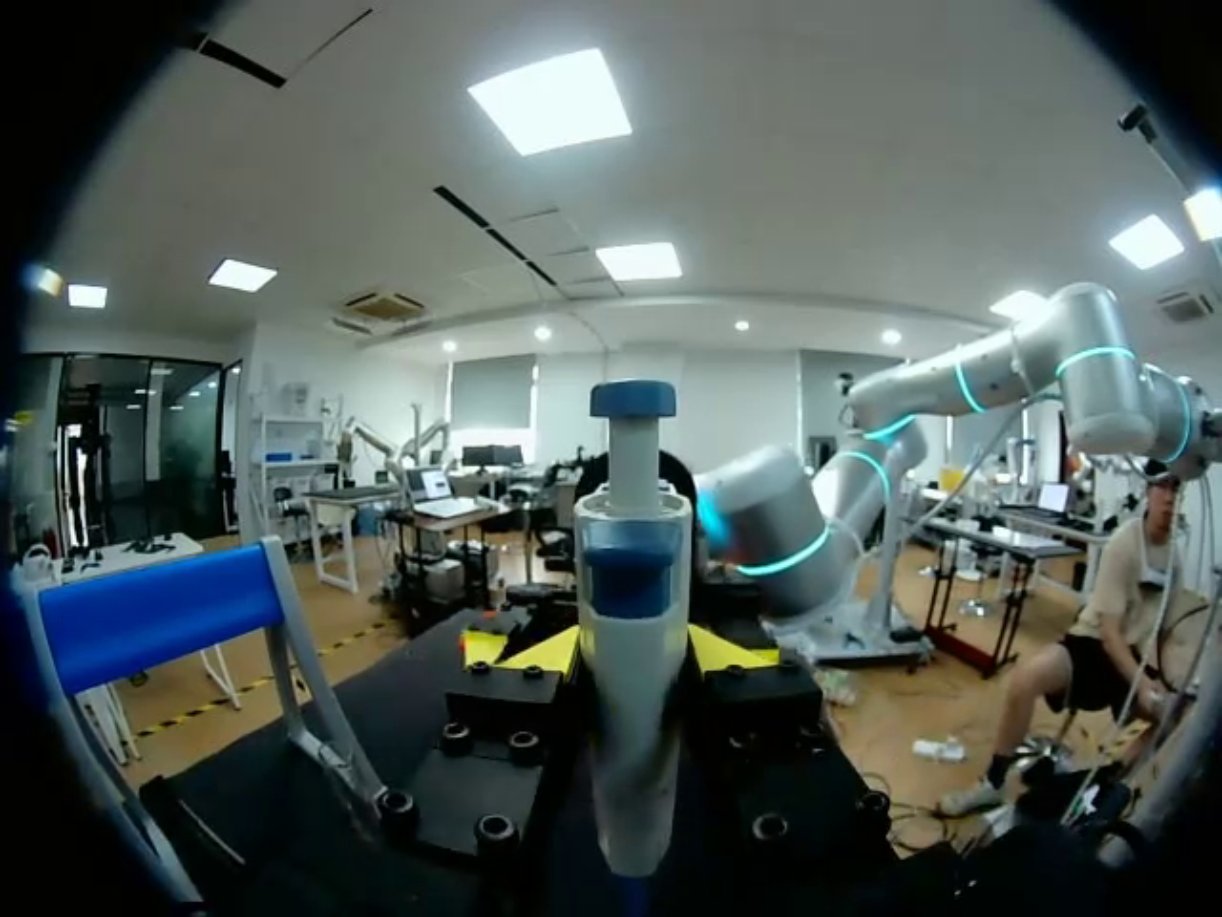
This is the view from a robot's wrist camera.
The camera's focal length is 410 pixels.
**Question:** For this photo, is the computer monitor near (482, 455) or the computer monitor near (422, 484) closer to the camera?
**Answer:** computer monitor near (422, 484)

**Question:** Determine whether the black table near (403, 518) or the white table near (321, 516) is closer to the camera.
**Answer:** black table

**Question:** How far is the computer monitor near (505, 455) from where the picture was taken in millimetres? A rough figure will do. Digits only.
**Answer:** 5710

